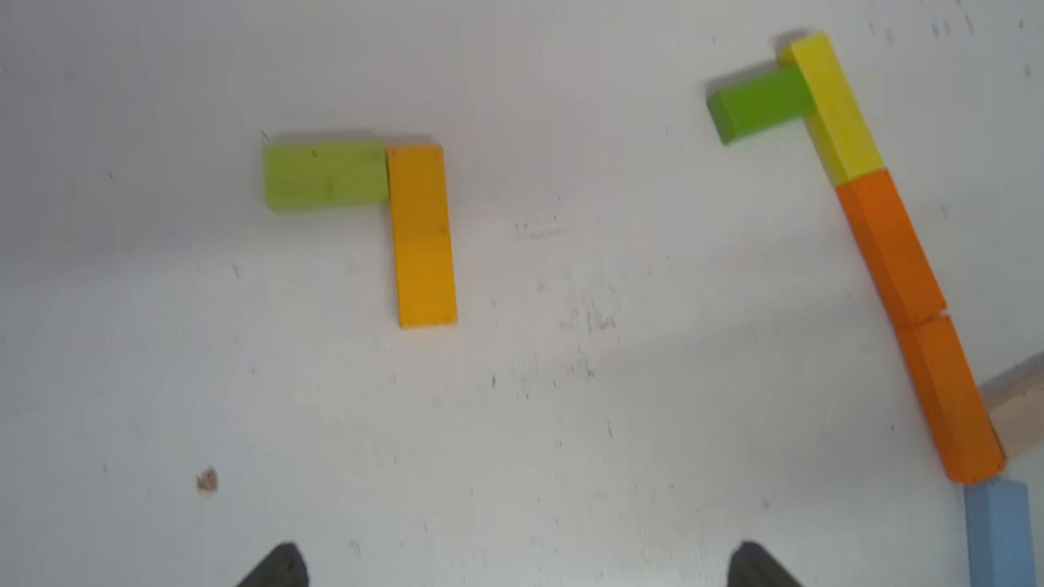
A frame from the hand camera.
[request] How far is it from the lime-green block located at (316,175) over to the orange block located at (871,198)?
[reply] 0.323 m
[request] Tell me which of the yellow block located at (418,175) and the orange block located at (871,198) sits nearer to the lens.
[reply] The yellow block
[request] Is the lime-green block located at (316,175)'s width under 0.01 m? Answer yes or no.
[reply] No
